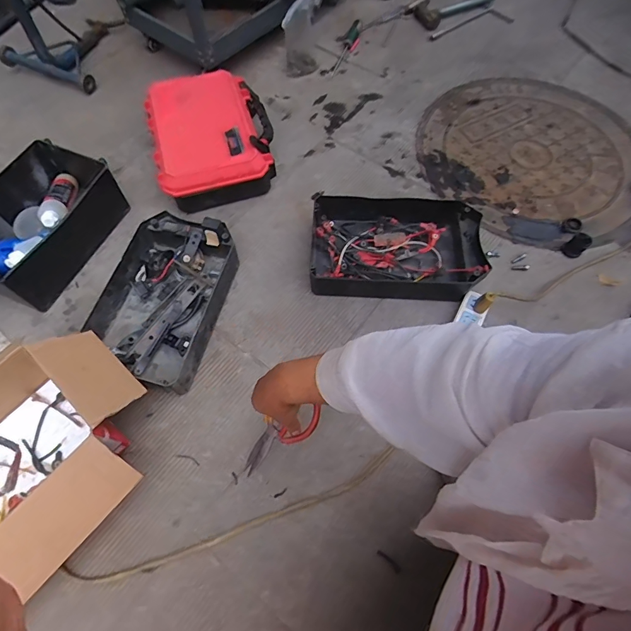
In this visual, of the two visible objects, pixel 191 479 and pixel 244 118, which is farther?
pixel 244 118

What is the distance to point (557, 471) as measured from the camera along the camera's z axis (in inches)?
8.93

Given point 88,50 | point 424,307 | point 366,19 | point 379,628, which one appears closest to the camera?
point 379,628

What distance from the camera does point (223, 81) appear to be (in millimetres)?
1024

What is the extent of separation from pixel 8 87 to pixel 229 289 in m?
1.017

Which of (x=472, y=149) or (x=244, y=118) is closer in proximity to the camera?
(x=244, y=118)

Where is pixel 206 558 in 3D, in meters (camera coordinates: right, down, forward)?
(-0.178, 0.396, 0.651)

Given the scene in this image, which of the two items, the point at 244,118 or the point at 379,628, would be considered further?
the point at 244,118

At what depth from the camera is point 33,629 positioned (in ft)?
1.938

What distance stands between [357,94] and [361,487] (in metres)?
1.104

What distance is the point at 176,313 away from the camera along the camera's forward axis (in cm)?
82.4

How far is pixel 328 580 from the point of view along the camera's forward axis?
63.5cm

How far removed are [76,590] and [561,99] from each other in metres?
1.735

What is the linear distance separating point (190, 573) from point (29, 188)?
2.887 feet

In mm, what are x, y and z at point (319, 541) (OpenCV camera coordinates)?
(7, 372, 657)

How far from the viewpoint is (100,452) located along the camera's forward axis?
0.597 m

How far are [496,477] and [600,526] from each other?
89 millimetres

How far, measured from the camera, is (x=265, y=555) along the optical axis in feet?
2.131

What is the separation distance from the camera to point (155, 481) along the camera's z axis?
0.700 metres

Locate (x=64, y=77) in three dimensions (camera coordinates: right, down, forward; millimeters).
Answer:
(-725, -688, 1155)

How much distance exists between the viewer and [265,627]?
61.0 cm

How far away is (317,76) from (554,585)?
133.9cm

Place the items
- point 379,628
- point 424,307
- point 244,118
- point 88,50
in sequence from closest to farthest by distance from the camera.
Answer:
point 379,628 → point 424,307 → point 244,118 → point 88,50
